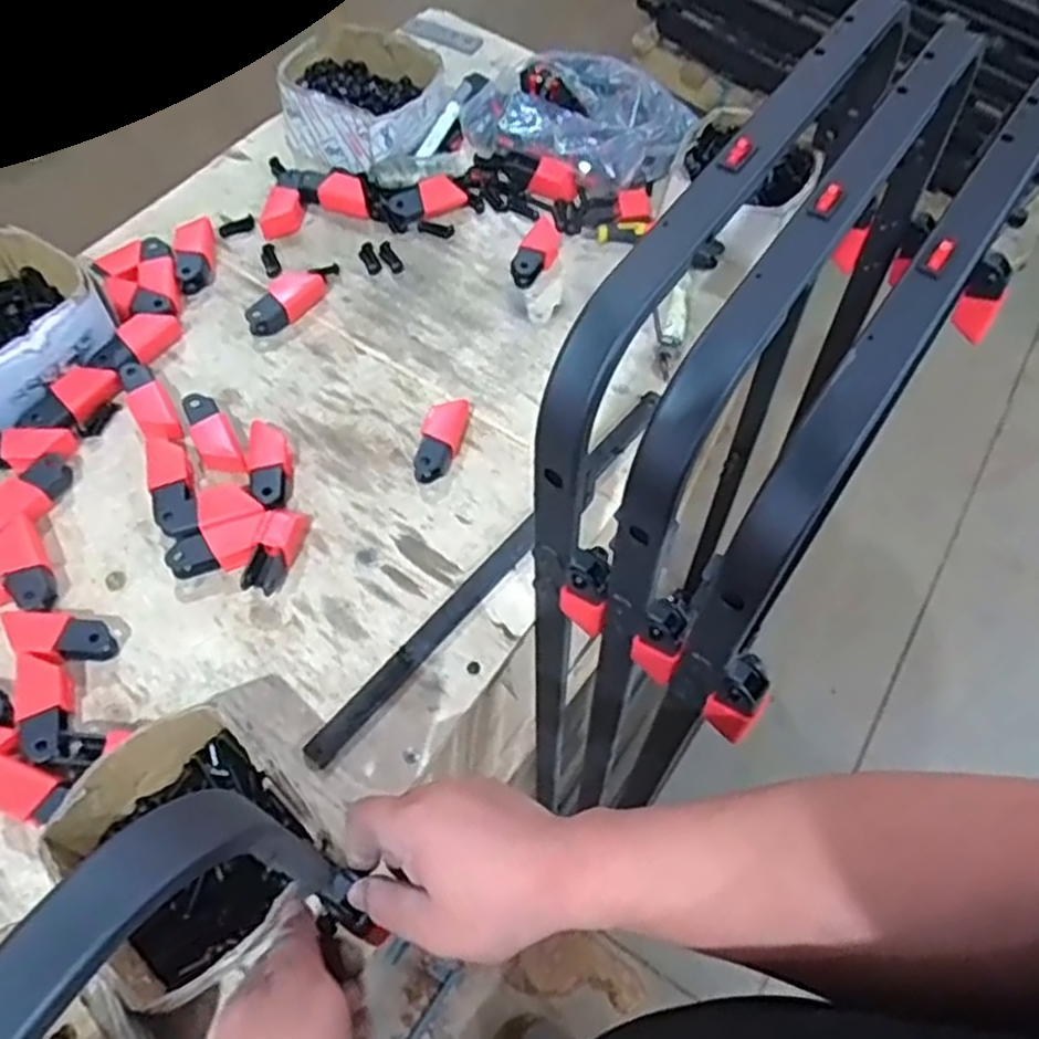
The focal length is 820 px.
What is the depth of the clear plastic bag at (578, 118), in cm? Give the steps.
Edges: (471, 97), (675, 156)
True size ≈ 25.6 cm
Size in pixels = √((675 − 471)² + (156 − 97)²) = 212 px
Distance from the camera = focal length × true size ÷ size in pixels = 820 × 25.6 ÷ 212 = 99.0 cm
